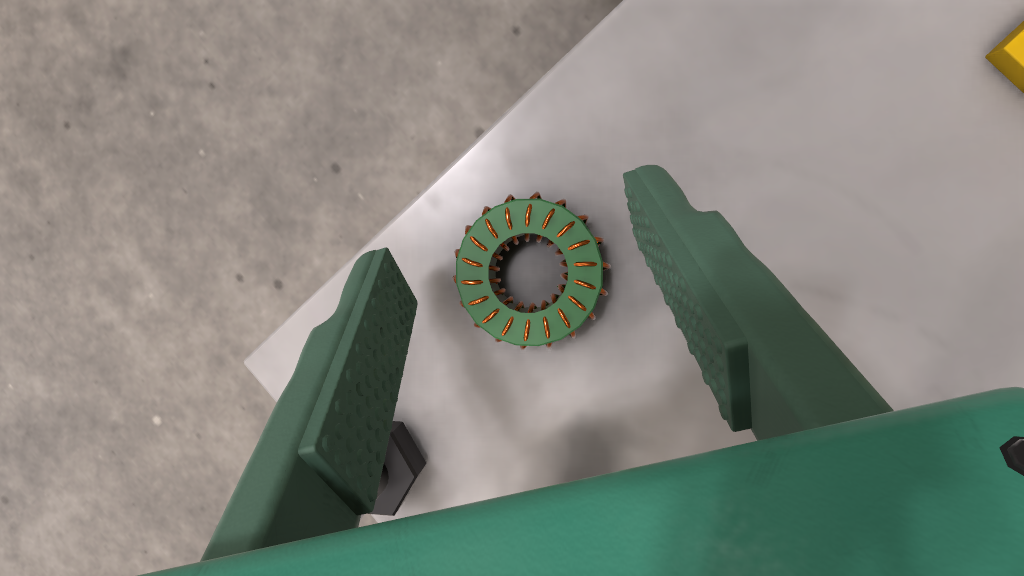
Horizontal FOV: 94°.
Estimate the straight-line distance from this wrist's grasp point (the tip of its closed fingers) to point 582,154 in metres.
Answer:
0.04

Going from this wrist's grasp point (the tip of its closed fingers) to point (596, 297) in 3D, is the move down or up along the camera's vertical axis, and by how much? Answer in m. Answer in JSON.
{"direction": "down", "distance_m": 0.020}

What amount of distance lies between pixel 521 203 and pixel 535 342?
0.147 feet

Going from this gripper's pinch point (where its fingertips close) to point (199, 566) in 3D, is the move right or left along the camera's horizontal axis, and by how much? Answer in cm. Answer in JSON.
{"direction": "left", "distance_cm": 3.6}

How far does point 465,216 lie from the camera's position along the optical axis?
17.0 cm

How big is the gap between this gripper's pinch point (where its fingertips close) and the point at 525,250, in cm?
2.4

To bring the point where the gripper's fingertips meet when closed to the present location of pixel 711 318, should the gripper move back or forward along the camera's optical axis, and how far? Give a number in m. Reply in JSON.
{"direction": "back", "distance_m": 0.068}

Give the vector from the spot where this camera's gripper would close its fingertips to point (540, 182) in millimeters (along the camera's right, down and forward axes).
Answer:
(10, -20, 20)

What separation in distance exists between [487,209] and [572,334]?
0.163ft

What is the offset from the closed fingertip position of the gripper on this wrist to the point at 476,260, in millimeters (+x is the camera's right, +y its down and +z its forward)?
(-11, 8, 10)

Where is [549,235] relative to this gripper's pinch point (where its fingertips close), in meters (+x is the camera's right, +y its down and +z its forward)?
(0.012, 0.000, 0.006)

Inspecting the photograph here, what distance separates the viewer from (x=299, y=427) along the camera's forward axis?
0.09 meters

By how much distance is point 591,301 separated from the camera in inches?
5.97

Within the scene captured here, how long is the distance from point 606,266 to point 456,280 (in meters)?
0.05

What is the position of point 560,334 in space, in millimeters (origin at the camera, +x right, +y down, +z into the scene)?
(16, 15, 154)

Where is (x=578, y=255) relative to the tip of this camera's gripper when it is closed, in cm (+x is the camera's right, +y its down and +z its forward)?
(2.1, 0.7, 0.6)

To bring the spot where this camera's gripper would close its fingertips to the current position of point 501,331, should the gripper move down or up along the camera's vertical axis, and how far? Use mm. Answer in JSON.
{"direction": "down", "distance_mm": 31}

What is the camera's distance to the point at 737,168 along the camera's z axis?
0.16m

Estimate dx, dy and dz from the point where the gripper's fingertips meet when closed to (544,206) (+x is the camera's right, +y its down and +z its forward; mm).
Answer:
(10, -9, 6)

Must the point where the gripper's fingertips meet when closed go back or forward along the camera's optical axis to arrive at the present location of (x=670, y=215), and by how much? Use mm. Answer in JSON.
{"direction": "back", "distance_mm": 42}
